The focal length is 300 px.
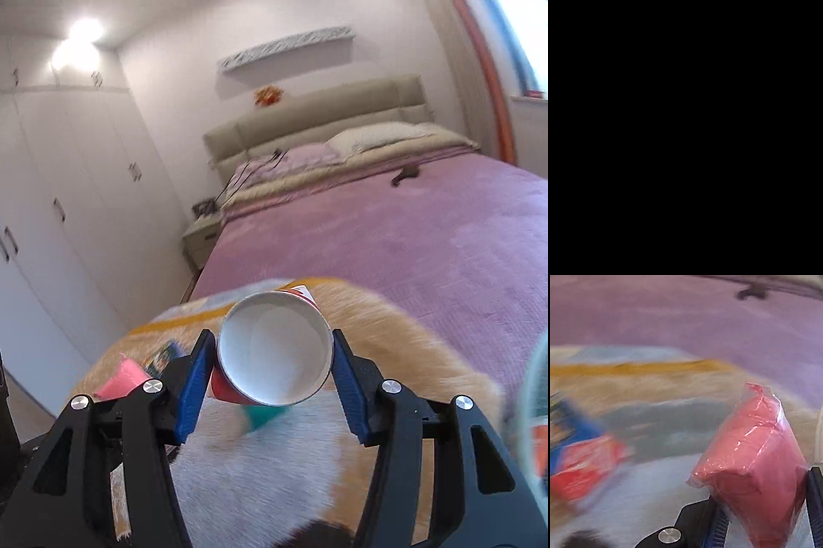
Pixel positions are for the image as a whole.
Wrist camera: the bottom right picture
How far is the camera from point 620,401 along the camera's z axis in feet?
0.880

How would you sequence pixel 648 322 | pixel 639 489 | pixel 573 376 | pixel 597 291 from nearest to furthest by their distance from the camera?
pixel 639 489
pixel 573 376
pixel 648 322
pixel 597 291

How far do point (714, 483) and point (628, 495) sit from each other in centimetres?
12.7

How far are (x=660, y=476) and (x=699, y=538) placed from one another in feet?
0.468

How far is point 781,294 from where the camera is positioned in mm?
1481

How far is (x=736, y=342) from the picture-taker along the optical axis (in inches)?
33.91

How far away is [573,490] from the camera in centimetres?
18.5

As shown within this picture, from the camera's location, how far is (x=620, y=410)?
0.259 metres

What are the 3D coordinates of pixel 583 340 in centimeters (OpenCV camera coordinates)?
(-27.0, -17.3, 71.3)

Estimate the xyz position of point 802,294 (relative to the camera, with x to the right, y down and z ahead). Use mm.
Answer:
(659, -705, 1573)

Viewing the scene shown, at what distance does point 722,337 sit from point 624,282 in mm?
515

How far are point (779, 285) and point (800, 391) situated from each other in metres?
1.057

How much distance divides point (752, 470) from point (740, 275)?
154.9 centimetres

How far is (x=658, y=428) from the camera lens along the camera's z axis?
0.254m

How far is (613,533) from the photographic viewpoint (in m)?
0.181

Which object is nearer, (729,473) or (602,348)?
(729,473)

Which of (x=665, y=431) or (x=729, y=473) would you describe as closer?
(x=729, y=473)

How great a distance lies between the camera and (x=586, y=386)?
278 millimetres

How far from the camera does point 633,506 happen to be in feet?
0.651

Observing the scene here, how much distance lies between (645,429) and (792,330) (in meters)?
0.968

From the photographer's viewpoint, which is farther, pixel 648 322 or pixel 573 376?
pixel 648 322

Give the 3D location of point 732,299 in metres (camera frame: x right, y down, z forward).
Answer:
(0.175, -0.471, 1.179)

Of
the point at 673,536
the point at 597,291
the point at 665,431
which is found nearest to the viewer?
the point at 673,536
